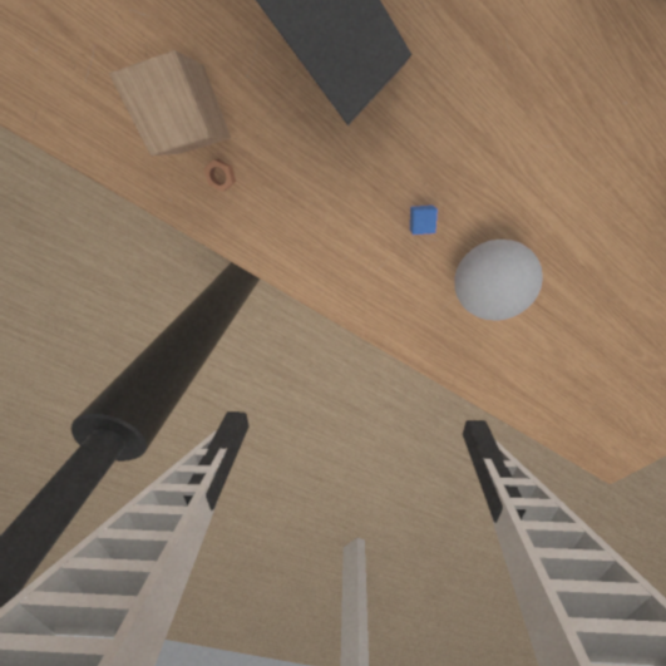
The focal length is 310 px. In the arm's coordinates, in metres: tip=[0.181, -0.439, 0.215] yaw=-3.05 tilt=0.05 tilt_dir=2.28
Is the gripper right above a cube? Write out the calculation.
Cube: at (171, 103)
Going straight down, the gripper lands at: (353, 248)
Error right in the picture ≈ -0.113 m
Error up in the picture ≈ 0.100 m
Picture right, in the arm's axes = (cos(yaw), sin(yaw)) = (cos(-3.05), sin(-3.05)) = (-0.996, -0.091)
Picture up, in the arm's axes = (-sin(yaw), cos(yaw)) = (0.091, -0.996)
Move = error right × picture right + error up × picture up = -0.113 × (-0.996, -0.091) + 0.100 × (0.091, -0.996) = (0.122, -0.089) m
New position = tip + move = (0.181, -0.439) + (0.122, -0.089) = (0.303, -0.528) m
Length of the move = √(0.122² + (-0.089)²) = 0.151 m
Lined up (within 0.02 m)? 0.151 ≥ 0.02, so no
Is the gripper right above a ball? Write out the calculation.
Ball: at (498, 280)
Going straight down, the gripper lands at: (353, 248)
Error right in the picture ≈ 0.108 m
Error up in the picture ≈ -0.004 m
Picture right, in the arm's axes = (cos(yaw), sin(yaw)) = (cos(-3.05), sin(-3.05)) = (-0.996, -0.091)
Picture up, in the arm's axes = (-sin(yaw), cos(yaw)) = (0.091, -0.996)
Move = error right × picture right + error up × picture up = 0.108 × (-0.996, -0.091) + (-0.004) × (0.091, -0.996) = (-0.108, -0.006) m
New position = tip + move = (0.181, -0.439) + (-0.108, -0.006) = (0.073, -0.445) m
Length of the move = √((-0.108)² + (-0.006)²) = 0.108 m
Lined up (within 0.02 m)? 0.108 ≥ 0.02, so no
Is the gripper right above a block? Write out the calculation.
Block: at (423, 220)
Going straight down, the gripper lands at: (353, 248)
Error right in the picture ≈ 0.056 m
Error up in the picture ≈ 0.029 m
Picture right, in the arm's axes = (cos(yaw), sin(yaw)) = (cos(-3.05), sin(-3.05)) = (-0.996, -0.091)
Picture up, in the arm's axes = (-sin(yaw), cos(yaw)) = (0.091, -0.996)
Move = error right × picture right + error up × picture up = 0.056 × (-0.996, -0.091) + 0.029 × (0.091, -0.996) = (-0.053, -0.034) m
New position = tip + move = (0.181, -0.439) + (-0.053, -0.034) = (0.128, -0.473) m
Length of the move = √((-0.053)² + (-0.034)²) = 0.063 m
Lined up (within 0.02 m)? 0.063 ≥ 0.02, so no
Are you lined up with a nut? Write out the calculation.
Nut: at (212, 177)
Going straight down, the gripper lands at: (353, 248)
Error right in the picture ≈ -0.112 m
Error up in the picture ≈ 0.057 m
Picture right, in the arm's axes = (cos(yaw), sin(yaw)) = (cos(-3.05), sin(-3.05)) = (-0.996, -0.091)
Picture up, in the arm's axes = (-sin(yaw), cos(yaw)) = (0.091, -0.996)
Move = error right × picture right + error up × picture up = -0.112 × (-0.996, -0.091) + 0.057 × (0.091, -0.996) = (0.117, -0.047) m
New position = tip + move = (0.181, -0.439) + (0.117, -0.047) = (0.298, -0.486) m
Length of the move = √(0.117² + (-0.047)²) = 0.126 m
Lined up (within 0.02 m)? 0.126 ≥ 0.02, so no
